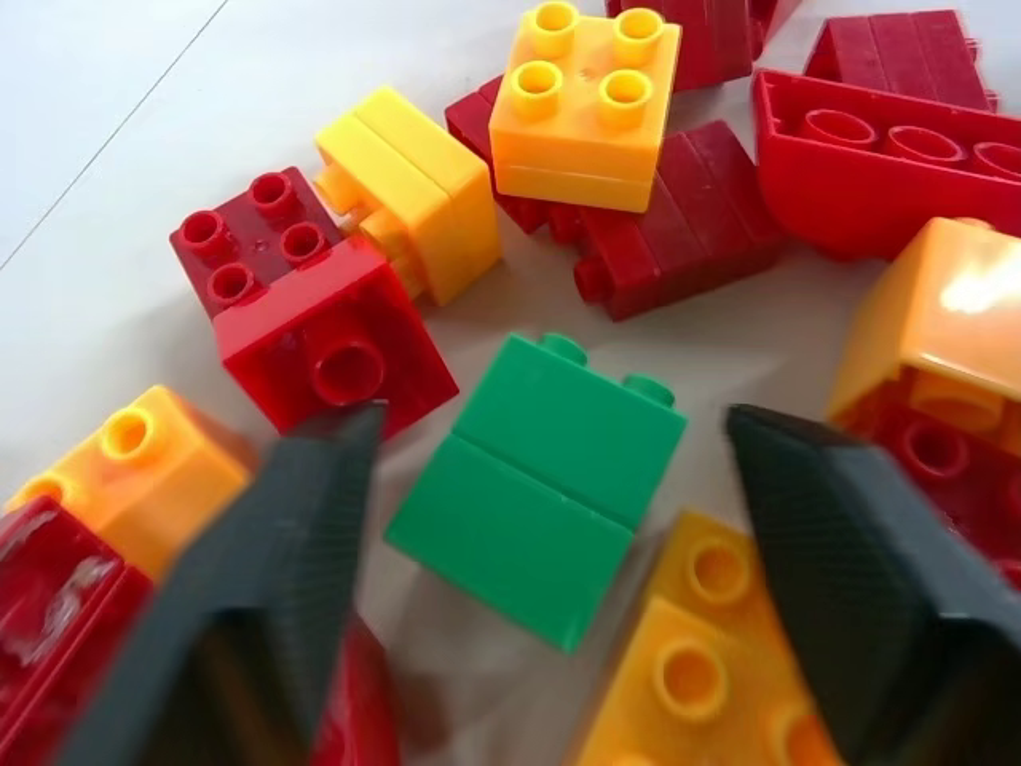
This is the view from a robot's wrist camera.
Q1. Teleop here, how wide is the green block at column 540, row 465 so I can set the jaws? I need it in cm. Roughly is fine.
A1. Roughly 2 cm.

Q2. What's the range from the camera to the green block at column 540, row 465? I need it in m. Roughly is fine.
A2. About 0.09 m.

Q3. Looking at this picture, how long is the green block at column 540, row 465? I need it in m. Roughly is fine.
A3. 0.03 m, roughly.

